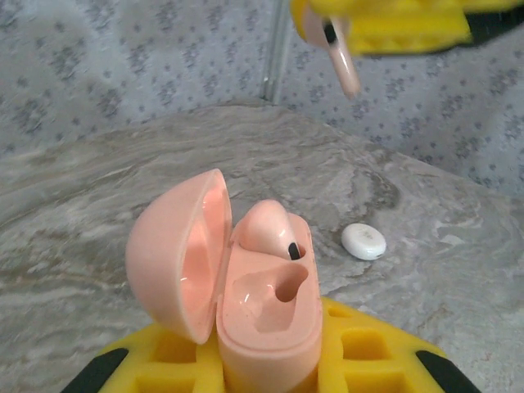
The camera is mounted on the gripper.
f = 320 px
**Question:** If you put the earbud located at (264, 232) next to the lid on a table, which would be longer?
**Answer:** lid

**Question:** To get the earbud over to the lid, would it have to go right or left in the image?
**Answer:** left

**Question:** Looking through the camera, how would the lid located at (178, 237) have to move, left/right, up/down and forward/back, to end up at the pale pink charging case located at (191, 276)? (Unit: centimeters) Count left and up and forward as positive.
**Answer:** [-0.1, -0.8, 0.7]

